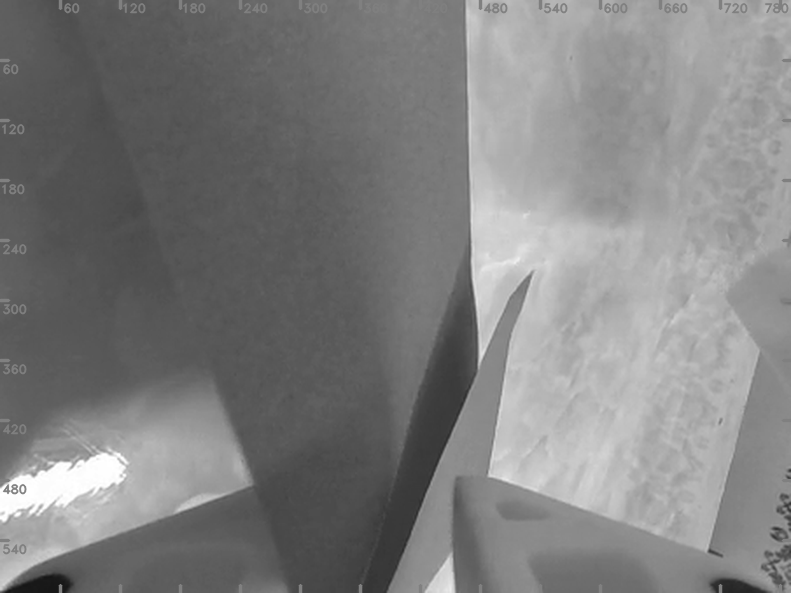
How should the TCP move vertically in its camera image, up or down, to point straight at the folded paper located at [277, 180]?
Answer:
up
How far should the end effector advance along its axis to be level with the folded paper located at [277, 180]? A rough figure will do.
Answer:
21 mm
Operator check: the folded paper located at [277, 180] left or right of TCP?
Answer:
left
